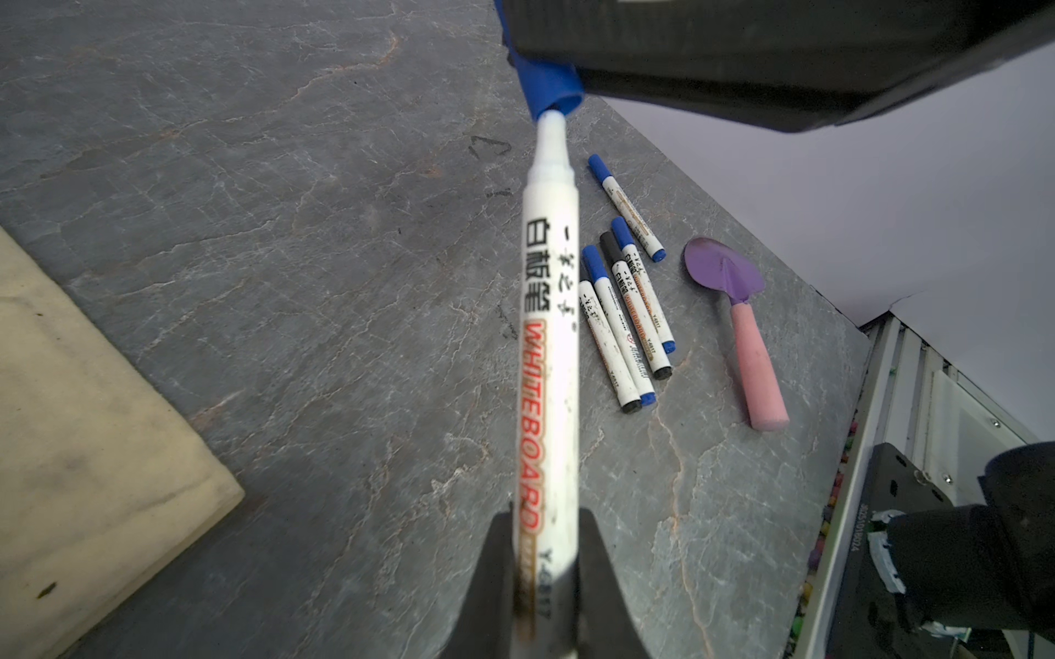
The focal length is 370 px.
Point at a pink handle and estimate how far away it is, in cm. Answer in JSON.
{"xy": [767, 410], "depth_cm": 28.2}
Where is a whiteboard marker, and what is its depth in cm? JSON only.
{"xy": [599, 168], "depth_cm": 39.9}
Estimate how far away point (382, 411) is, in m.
0.212
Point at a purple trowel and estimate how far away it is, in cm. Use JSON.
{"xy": [720, 268], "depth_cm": 35.3}
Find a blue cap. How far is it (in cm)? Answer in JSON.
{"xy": [551, 83], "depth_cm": 8.7}
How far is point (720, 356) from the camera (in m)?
0.324
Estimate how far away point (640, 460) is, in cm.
24.9
